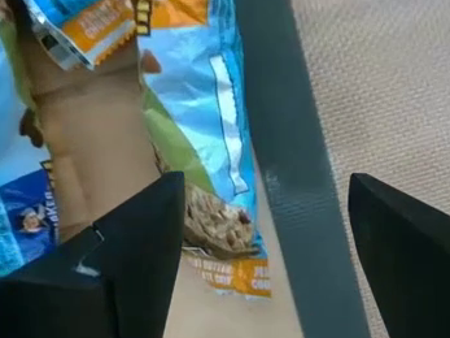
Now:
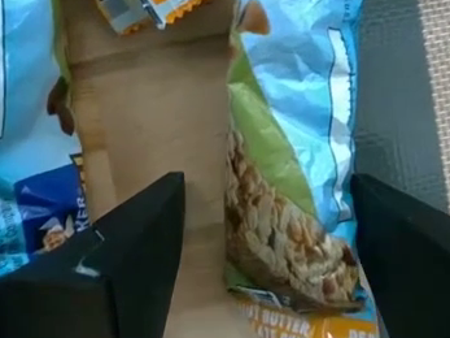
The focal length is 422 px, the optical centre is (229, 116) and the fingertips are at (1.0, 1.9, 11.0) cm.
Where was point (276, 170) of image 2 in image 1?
[184, 165]
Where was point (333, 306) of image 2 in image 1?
[237, 251]
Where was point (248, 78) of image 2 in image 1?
[155, 104]
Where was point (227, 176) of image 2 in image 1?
[155, 171]
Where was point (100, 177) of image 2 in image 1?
[66, 175]
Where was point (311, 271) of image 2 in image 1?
[218, 230]
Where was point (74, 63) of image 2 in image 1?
[39, 94]
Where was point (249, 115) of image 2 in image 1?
[160, 129]
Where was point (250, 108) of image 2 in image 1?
[161, 125]
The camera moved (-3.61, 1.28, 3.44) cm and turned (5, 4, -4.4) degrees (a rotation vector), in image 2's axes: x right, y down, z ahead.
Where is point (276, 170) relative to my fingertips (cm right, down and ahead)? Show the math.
Same point in image 1: (184, 165)
Lens distortion: small
With the camera's turn undone = (184, 165) rotated by (-5, -4, 4.4) degrees = (148, 199)
Disparity in x = 148 - 276 = -128 px
Pixels from centre = 148 - 229 = -81 px
Depth = (focal length * move right - pixels from centre * move ahead) / disparity = (422 * (-3.61) - (-81) * 3.44) / (-128) = (-1523.42 - (-278.64)) / (-128) = -1244.78 / (-128) = 9.7 cm
Right of the camera = (x - centre x) * depth / focal length = (276 - 229) * 9.7 / 422 = 1.1 cm
Down from the camera = (y - centre y) * depth / focal length = (170 - 116) * 9.7 / 422 = 1.2 cm
Offset = (right, down, depth) - fingertips = (1.1, 1.2, 9.7) - (1.0, 1.9, 11.0) = (0.1, -0.7, -1.3) cm
Would the fingertips close on that exact spot? maybe
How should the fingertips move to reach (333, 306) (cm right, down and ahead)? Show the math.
Same point in image 1: (237, 251)
Lens distortion: small
With the camera's turn undone = (237, 251) rotated by (-5, -4, 4.4) degrees = (195, 292)
Disparity in x = 195 - 333 = -138 px
Pixels from centre = 195 - 229 = -34 px
Depth = (focal length * move right - pixels from centre * move ahead) / disparity = (422 * (-3.61) - (-34) * 3.44) / (-138) = (-1523.42 - (-116.96)) / (-138) = -1406.46 / (-138) = 10.2 cm
Right of the camera = (x - centre x) * depth / focal length = (333 - 229) * 10.2 / 422 = 2.5 cm
Down from the camera = (y - centre y) * depth / focal length = (306 - 116) * 10.2 / 422 = 4.6 cm
Offset = (right, down, depth) - fingertips = (2.5, 4.6, 10.2) - (1.0, 1.9, 11.0) = (1.5, 2.7, -0.8) cm
Would the fingertips close on that exact spot? no
